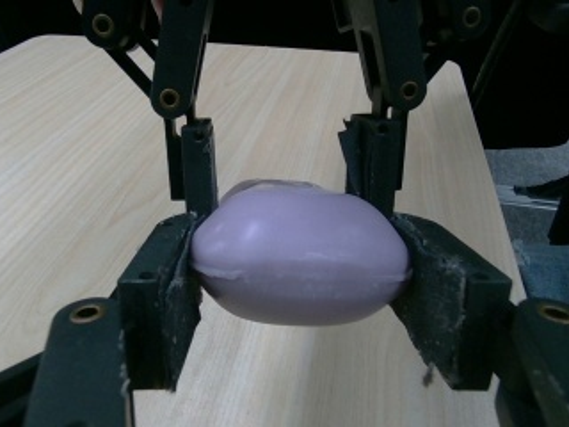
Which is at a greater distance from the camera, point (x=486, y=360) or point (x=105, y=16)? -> Point (x=105, y=16).
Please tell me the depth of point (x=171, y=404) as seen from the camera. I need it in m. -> About 0.175 m.
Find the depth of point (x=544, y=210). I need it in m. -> About 1.156 m.
